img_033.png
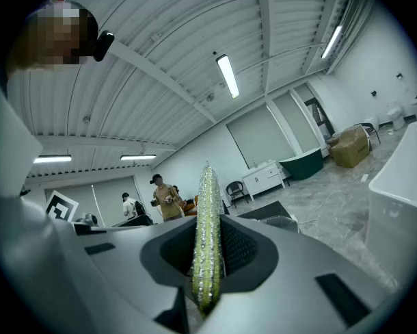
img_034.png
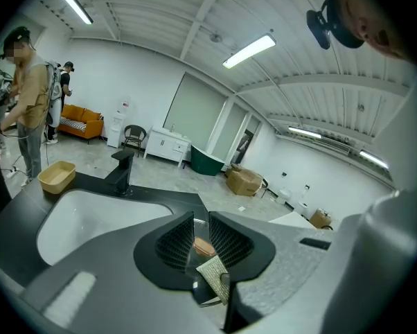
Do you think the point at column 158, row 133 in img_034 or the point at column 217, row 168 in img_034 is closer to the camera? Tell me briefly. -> Going with the point at column 158, row 133 in img_034.
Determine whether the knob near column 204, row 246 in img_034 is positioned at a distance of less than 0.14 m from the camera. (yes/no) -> no
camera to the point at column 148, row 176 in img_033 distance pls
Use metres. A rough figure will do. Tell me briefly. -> 4.6 m or so.
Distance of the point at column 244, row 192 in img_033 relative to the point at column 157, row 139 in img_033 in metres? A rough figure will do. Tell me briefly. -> It comes to 3.4 m.
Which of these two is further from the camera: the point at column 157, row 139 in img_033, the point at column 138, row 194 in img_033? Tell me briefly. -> Looks like the point at column 138, row 194 in img_033.
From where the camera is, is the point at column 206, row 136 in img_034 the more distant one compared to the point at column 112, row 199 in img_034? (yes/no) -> yes
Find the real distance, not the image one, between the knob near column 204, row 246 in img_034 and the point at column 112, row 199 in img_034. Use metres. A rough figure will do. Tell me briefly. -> My estimate is 0.4 m.
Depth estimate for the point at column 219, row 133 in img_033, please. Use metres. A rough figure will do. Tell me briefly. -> 3.6 m.
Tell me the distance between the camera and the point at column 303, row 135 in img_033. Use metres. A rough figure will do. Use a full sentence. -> The point at column 303, row 135 in img_033 sits about 2.5 m away.
